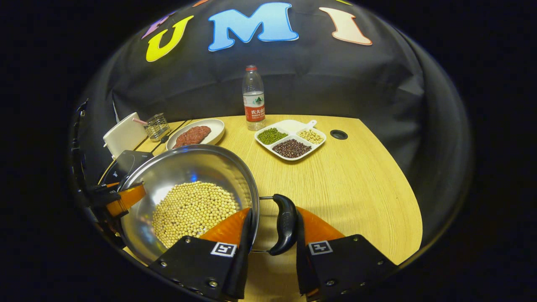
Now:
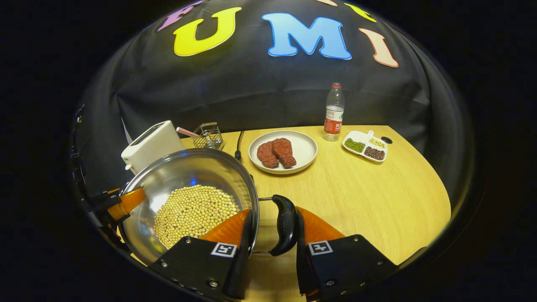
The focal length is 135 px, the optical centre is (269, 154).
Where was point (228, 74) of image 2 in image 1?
[179, 71]
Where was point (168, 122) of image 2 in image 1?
[134, 114]
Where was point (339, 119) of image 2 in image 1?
[254, 104]
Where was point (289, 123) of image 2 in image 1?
[228, 112]
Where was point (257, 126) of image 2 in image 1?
[201, 116]
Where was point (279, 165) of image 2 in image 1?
hidden
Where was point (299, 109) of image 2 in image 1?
[235, 98]
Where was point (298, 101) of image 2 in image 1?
[233, 91]
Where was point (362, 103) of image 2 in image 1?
[314, 88]
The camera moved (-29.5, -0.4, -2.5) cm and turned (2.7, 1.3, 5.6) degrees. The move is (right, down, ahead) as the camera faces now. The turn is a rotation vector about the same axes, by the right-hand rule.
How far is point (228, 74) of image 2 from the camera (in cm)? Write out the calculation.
Match in image 1: (179, 71)
Lens distortion: too large to triangulate
Estimated depth: about 42.6 cm
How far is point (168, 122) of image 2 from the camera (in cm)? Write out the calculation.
Match in image 1: (134, 114)
Lens distortion: too large to triangulate
Estimated depth: about 35.9 cm
